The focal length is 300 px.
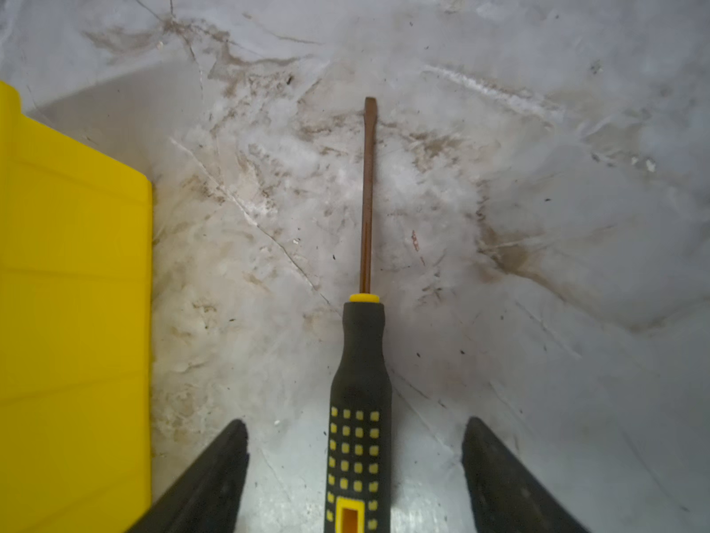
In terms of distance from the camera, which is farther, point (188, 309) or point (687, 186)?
point (188, 309)

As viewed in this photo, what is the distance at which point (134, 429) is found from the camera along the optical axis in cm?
15.7

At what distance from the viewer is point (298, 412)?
0.15m

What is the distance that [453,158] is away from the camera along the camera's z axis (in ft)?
0.47

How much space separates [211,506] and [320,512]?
0.09m

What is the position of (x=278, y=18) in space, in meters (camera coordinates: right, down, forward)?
(-0.046, -0.140, 0.178)

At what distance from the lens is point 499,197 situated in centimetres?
13.5

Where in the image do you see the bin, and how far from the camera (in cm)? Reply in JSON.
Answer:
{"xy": [42, 300], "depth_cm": 12.3}

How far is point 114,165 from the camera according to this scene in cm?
16.3

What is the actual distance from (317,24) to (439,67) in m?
0.08

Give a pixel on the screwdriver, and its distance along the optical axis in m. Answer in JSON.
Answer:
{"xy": [360, 369], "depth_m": 0.122}

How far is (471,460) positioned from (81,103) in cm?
31.0

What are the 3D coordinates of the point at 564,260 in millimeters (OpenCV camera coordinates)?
(88, -2, 125)

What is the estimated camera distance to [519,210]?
13.2 cm

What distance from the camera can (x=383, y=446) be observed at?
116 mm

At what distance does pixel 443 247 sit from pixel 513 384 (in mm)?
61

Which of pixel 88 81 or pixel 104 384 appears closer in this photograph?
pixel 104 384

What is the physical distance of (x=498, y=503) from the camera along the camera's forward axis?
0.07m
